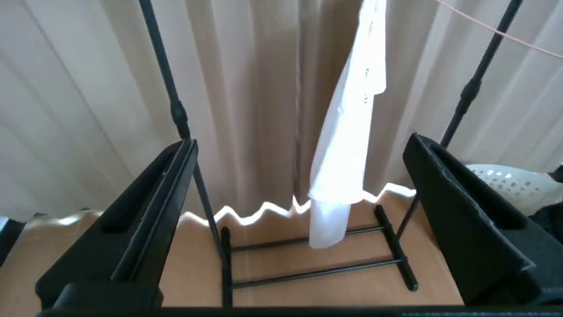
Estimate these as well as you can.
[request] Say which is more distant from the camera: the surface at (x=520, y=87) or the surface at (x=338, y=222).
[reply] It would be the surface at (x=520, y=87).
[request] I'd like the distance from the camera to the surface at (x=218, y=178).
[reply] Close to 1.27 m.
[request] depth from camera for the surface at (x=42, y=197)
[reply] That's 1.30 m.
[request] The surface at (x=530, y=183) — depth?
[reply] Maybe 1.18 m.
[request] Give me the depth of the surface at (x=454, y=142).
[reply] About 1.27 m.
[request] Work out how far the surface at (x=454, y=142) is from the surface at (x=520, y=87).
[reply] The distance is about 0.31 m.
